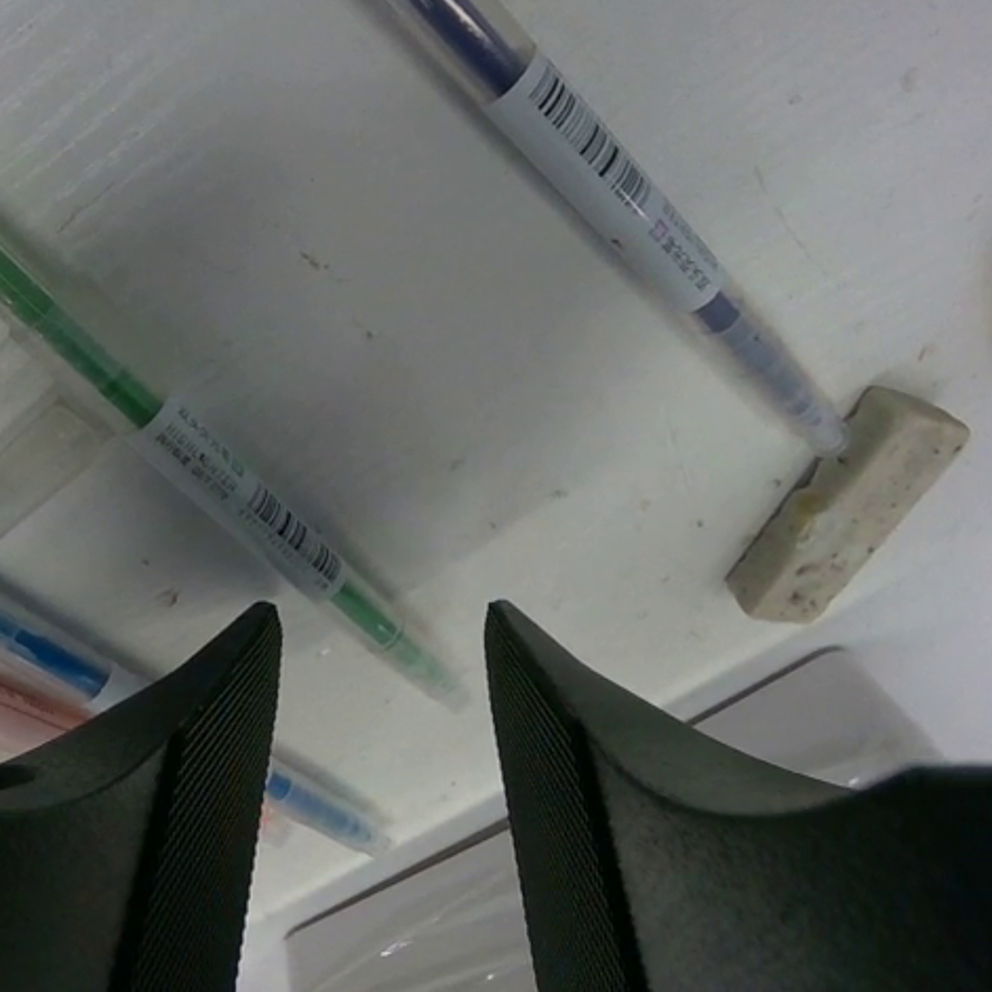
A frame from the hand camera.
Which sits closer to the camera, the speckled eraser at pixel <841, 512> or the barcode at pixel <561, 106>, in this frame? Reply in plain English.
Measured from the camera, the closer of the speckled eraser at pixel <841, 512> and the barcode at pixel <561, 106> is the barcode.
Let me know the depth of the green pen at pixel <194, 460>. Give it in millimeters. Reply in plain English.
The camera sees the green pen at pixel <194, 460> at a depth of 131 millimeters.
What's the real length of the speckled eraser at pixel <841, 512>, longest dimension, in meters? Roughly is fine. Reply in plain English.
Taking its longest dimension, the speckled eraser at pixel <841, 512> measures about 0.05 meters.
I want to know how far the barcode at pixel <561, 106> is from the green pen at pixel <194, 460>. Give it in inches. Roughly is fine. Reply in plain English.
Going straight from the barcode at pixel <561, 106> to the green pen at pixel <194, 460> covers 3 inches.
